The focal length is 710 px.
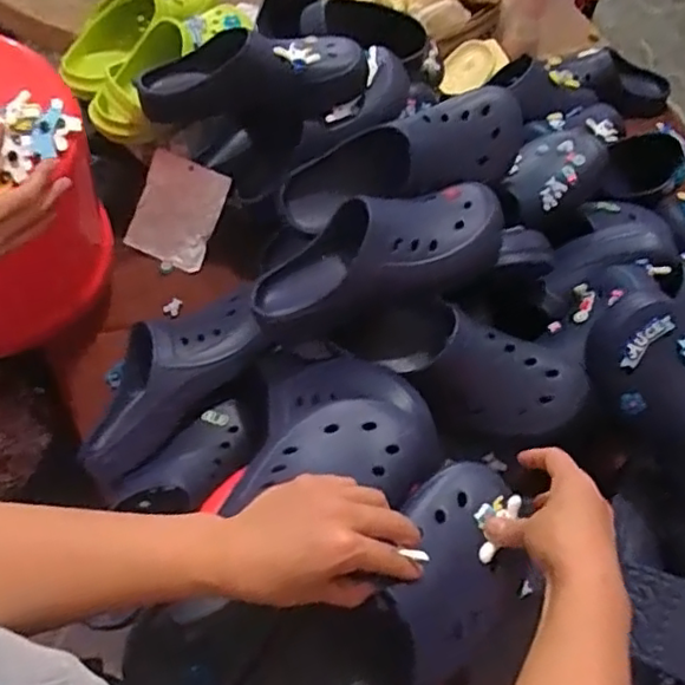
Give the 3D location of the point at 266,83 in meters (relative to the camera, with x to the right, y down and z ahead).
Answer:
(-0.093, -0.318, 0.873)

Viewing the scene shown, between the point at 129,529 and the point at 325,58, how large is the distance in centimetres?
64.2

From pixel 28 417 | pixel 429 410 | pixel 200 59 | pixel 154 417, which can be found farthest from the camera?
pixel 28 417

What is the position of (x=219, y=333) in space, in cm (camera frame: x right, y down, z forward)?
(-14.8, -1.1, 85.5)

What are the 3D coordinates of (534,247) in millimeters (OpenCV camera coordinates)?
(221, -110, 819)

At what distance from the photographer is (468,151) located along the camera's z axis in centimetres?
82.8

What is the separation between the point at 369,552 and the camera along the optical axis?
46.5 cm

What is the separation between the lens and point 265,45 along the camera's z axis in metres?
0.837

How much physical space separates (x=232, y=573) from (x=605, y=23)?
2552 mm

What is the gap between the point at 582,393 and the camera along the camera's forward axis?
0.733 m

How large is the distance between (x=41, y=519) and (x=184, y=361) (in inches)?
16.25

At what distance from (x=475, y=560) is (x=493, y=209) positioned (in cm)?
38.3

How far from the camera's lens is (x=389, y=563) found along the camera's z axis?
0.482m

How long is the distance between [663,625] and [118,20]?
1040 millimetres

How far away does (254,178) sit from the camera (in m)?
0.969

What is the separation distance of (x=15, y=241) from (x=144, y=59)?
406mm

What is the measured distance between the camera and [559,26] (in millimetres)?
1234

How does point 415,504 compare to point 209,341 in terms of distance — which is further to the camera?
point 209,341

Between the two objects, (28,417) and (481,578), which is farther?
(28,417)

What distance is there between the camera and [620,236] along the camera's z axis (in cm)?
85.6

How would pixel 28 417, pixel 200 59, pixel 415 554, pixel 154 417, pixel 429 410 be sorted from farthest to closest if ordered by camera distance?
1. pixel 28 417
2. pixel 200 59
3. pixel 154 417
4. pixel 429 410
5. pixel 415 554

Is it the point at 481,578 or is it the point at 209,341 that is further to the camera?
the point at 209,341

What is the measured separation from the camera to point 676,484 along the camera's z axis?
0.823m
